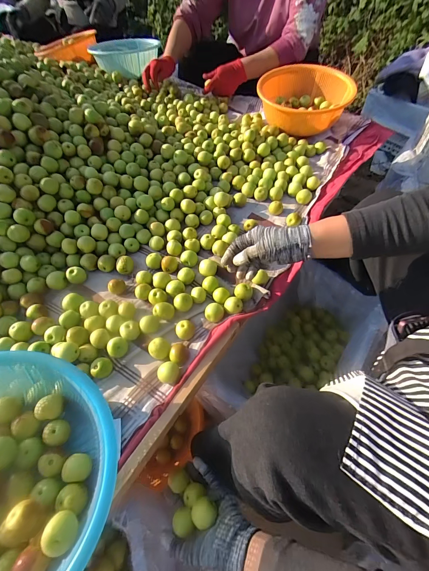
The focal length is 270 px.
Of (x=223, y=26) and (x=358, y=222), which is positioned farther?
(x=223, y=26)

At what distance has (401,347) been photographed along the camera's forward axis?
37.6cm

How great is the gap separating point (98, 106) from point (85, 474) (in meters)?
0.789

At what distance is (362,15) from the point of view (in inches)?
65.91

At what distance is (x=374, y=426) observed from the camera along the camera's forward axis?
28.7cm

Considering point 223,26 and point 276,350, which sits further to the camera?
point 223,26

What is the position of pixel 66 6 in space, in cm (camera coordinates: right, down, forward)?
(-71.2, -134.4, 129.7)

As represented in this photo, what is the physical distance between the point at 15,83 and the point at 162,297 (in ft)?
1.953

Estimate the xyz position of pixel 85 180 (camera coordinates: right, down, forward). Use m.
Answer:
(-0.277, -0.225, 0.578)

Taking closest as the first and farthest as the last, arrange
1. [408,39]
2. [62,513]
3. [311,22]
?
1. [62,513]
2. [311,22]
3. [408,39]

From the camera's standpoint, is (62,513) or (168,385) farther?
(168,385)

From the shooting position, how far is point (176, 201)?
616mm

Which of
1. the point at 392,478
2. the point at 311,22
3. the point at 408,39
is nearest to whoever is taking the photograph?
the point at 392,478

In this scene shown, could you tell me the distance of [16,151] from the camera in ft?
1.805

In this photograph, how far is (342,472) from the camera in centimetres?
25.8

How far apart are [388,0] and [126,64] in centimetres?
166.5

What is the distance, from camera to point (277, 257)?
403mm

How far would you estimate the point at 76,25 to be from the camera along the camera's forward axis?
4.414ft

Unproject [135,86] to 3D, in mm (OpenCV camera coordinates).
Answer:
(-277, -698, 946)

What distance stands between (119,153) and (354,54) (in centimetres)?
198.5

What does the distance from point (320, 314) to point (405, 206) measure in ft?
1.394

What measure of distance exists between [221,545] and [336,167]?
76.5 centimetres

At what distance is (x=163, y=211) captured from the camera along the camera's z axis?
24.01 inches
